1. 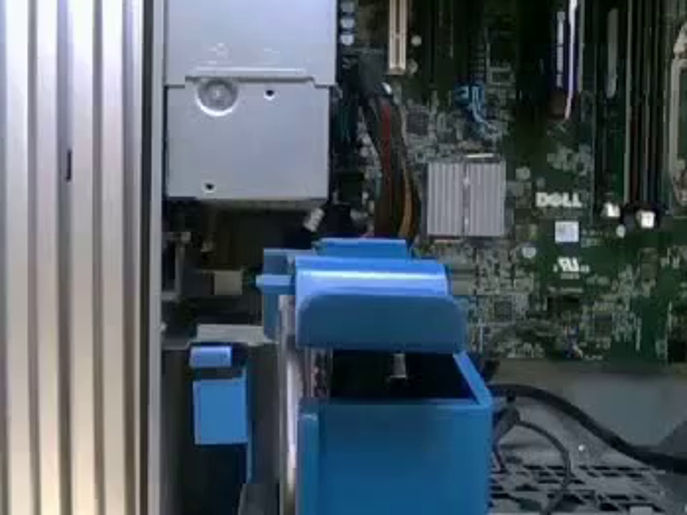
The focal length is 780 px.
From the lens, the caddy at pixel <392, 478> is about 9.3 centimeters away.
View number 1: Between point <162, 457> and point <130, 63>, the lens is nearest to point <162, 457>.
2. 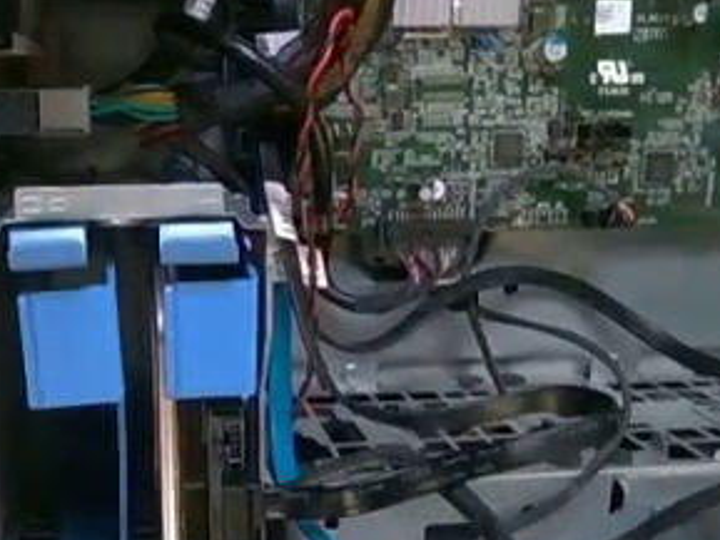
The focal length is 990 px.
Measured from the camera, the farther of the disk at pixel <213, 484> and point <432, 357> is point <432, 357>.
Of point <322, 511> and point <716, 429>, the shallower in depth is point <322, 511>.
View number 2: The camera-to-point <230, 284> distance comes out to 21.3 centimeters.
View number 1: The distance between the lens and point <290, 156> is 30.1 centimeters.
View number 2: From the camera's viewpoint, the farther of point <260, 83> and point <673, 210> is point <673, 210>.
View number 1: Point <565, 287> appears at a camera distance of 46.5 centimeters.
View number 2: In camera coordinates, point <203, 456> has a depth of 22.4 centimeters.
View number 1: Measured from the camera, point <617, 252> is 46.8 centimeters away.
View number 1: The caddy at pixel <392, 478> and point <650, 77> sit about 42.3 centimeters from each other.
